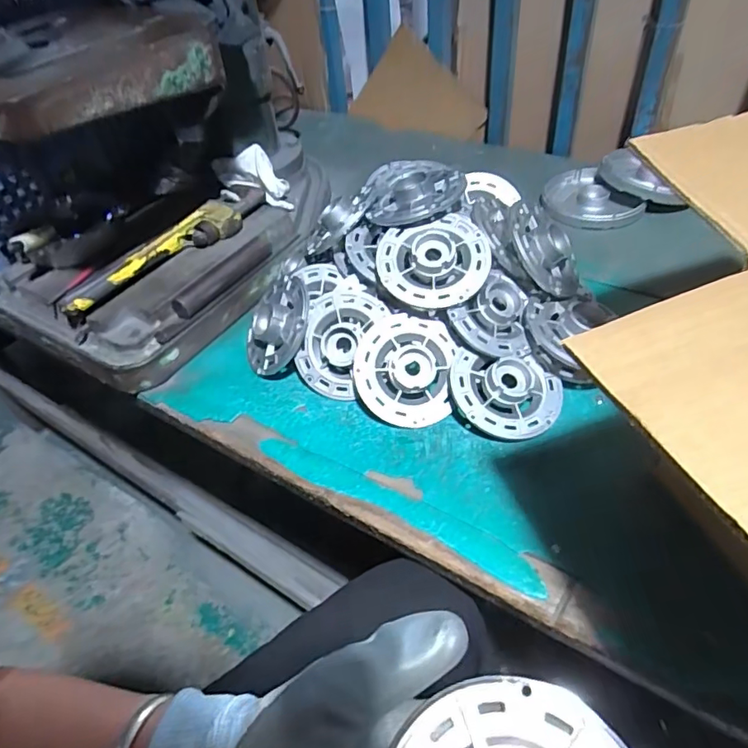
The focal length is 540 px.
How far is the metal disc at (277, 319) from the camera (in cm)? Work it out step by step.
Opposite edges: (293, 275), (264, 377)
True size across the view ≈ 11.6 cm
Size in the image = sqrt((293 - 264)^2 + (377 - 275)^2) = 106 px
Distance from the camera = focal length * true size / size in the image = 540 * 11.6 / 106 = 59.1 cm
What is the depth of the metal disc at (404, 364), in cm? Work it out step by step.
Opposite edges: (403, 313), (403, 428)
True size across the view ≈ 11.4 cm
Size in the image = 428 - 313 = 115 px
Distance from the camera = focal length * true size / size in the image = 540 * 11.4 / 115 = 53.5 cm
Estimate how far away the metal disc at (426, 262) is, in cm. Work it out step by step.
Opposite edges: (374, 262), (491, 262)
True size across the view ≈ 11.5 cm
Size in the image = 491 - 374 = 117 px
Distance from the camera = focal length * true size / size in the image = 540 * 11.5 / 117 = 53.1 cm
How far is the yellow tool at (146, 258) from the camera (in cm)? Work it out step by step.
Opposite edges: (61, 311), (235, 210)
True size across the view ≈ 23.9 cm
Size in the image = sqrt((235 - 61)^2 + (311 - 210)^2) = 201 px
Distance from the camera = focal length * true size / size in the image = 540 * 23.9 / 201 = 64.2 cm
